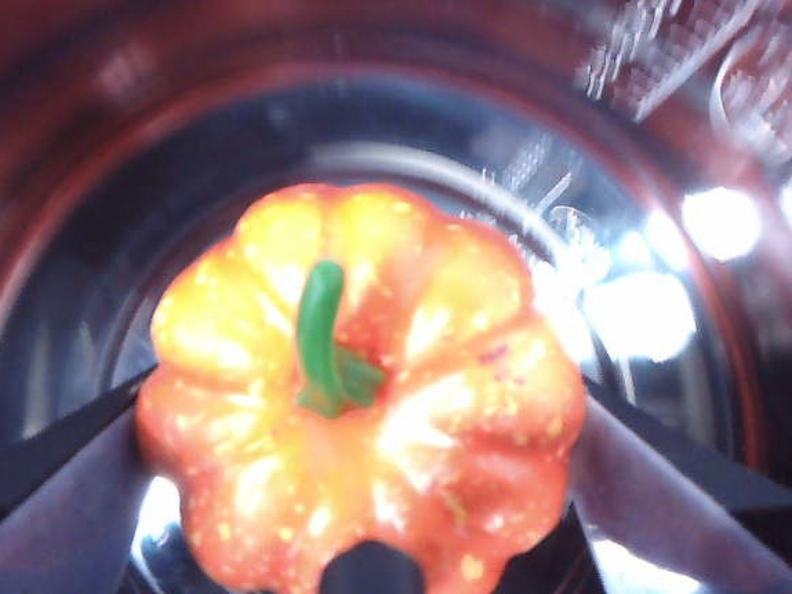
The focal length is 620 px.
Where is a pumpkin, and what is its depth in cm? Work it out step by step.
Location: (358, 449)
Opposite edges: (142, 388), (582, 388)
Span in pixels = 582 − 142 = 440 px
Physical span ≈ 7.4 cm
Depth = focal length × physical span / span in pixels = 620 × 7.4 / 440 = 10.4 cm
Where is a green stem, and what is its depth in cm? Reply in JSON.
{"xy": [324, 347], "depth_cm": 8.8}
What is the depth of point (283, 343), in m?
0.098
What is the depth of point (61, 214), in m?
0.168
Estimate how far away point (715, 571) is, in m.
0.087
